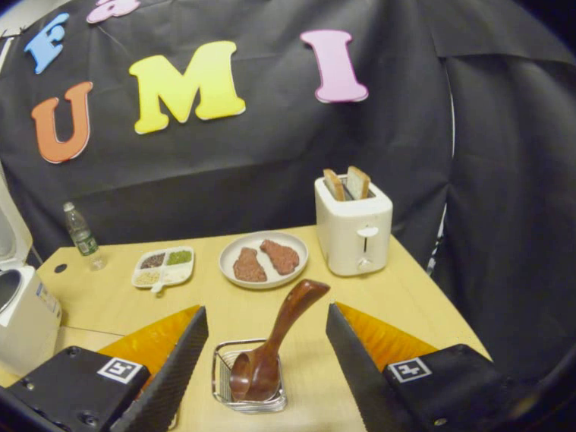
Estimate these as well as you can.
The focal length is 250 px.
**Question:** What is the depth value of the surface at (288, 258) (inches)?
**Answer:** 20.7

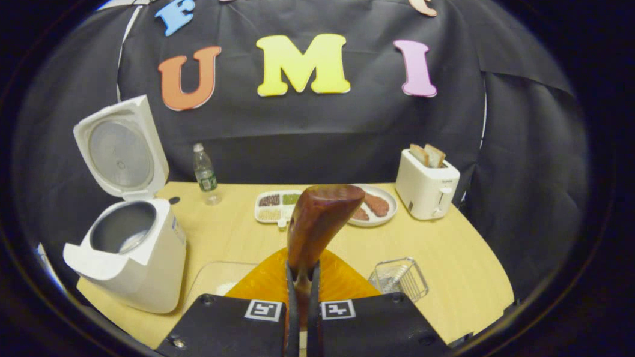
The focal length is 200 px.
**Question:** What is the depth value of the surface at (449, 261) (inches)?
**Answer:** 13.4

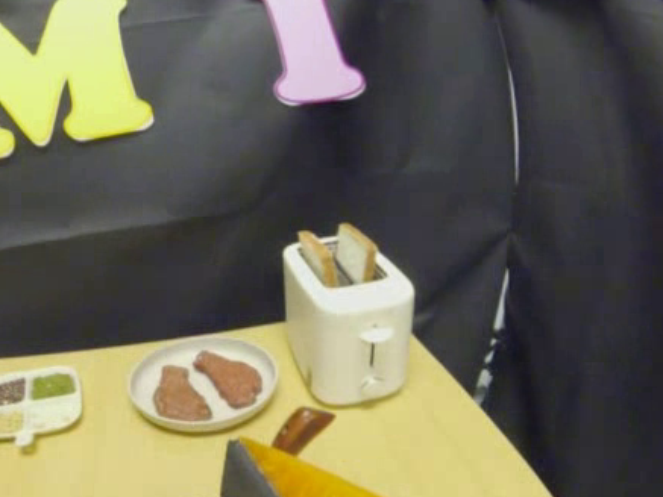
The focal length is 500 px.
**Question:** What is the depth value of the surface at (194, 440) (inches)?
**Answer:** 20.8

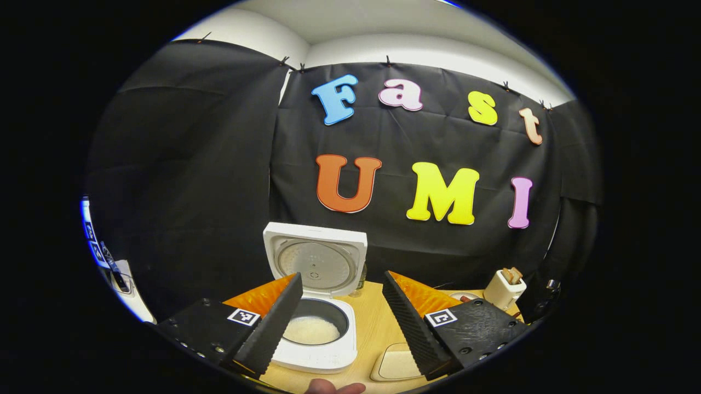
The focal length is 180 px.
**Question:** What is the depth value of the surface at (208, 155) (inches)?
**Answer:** 20.6

